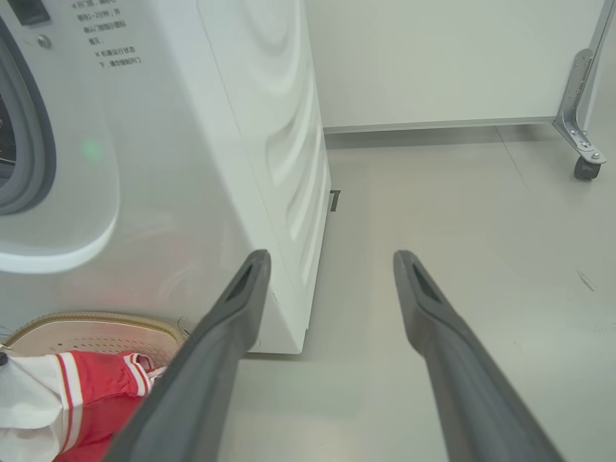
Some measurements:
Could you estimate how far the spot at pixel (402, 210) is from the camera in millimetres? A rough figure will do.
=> It's roughly 718mm from the lens.
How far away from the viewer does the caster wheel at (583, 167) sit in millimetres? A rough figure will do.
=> Roughly 671mm from the viewpoint.
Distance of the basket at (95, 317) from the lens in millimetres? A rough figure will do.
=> Roughly 417mm.
